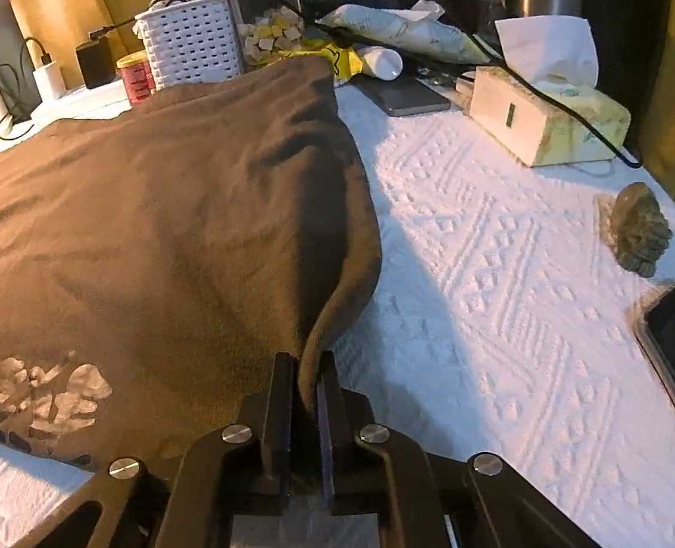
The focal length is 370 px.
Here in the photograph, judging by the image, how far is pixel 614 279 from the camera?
0.17m

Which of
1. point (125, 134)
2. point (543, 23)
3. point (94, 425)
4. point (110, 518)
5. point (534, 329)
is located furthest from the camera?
point (125, 134)

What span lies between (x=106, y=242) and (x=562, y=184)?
0.31m

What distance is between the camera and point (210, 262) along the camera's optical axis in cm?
17.4

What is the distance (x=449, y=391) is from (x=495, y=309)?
4.9cm

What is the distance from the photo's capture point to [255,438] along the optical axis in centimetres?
7.5

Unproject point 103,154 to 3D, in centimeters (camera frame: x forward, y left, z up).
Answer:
(26.3, 20.4, 10.5)

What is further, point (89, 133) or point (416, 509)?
point (89, 133)

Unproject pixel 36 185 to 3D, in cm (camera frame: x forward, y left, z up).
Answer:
(24.6, 27.5, 8.1)

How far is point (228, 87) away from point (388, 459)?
0.34m

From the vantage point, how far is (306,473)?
10.6 cm

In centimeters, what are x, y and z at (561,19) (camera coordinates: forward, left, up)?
(19.0, -17.7, 18.9)

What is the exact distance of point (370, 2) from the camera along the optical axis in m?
0.54

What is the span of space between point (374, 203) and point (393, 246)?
0.04 m

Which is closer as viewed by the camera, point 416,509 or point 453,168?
point 416,509

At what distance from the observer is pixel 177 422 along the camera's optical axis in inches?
4.85

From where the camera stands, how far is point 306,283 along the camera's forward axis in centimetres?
15.7

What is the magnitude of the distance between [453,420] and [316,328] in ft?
0.21

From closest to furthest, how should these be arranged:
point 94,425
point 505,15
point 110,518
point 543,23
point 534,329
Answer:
point 110,518, point 94,425, point 534,329, point 543,23, point 505,15

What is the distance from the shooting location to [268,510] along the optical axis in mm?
64

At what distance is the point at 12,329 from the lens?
0.15 meters

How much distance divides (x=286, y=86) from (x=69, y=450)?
318mm
